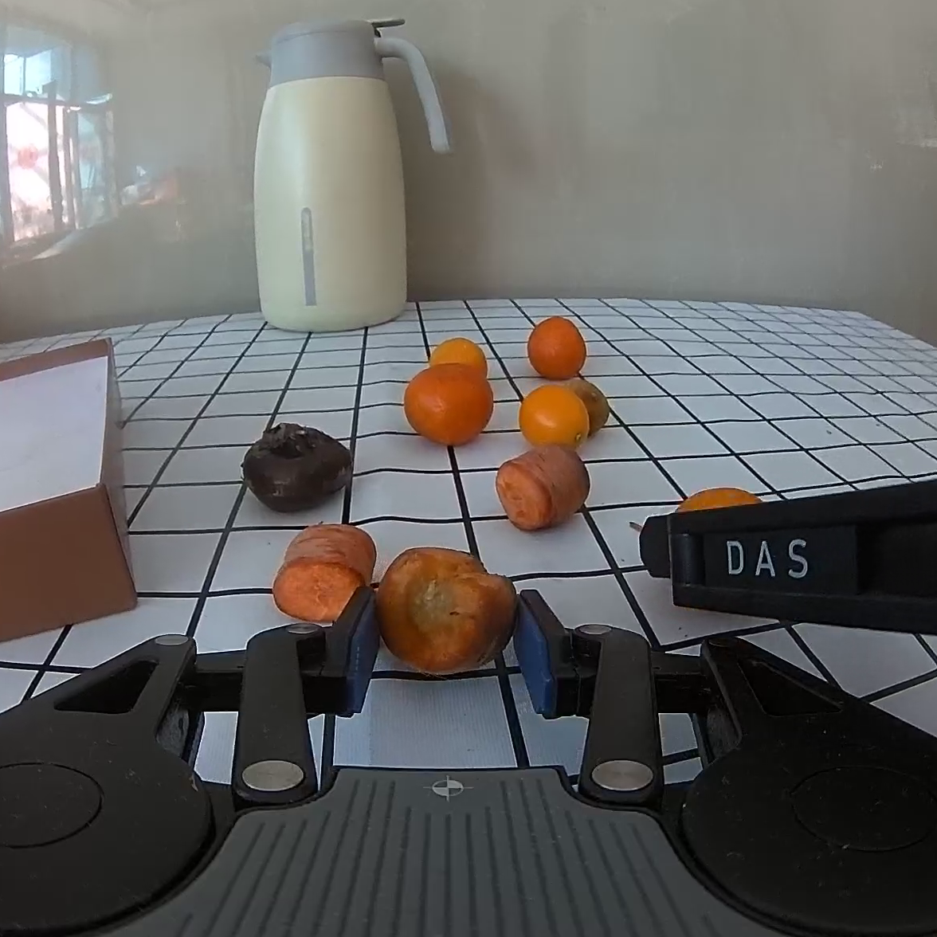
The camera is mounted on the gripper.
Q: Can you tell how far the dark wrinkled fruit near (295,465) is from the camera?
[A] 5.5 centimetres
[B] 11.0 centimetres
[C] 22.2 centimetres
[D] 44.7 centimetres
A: C
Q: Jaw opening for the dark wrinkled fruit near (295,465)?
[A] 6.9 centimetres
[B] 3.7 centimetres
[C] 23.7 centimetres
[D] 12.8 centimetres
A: B
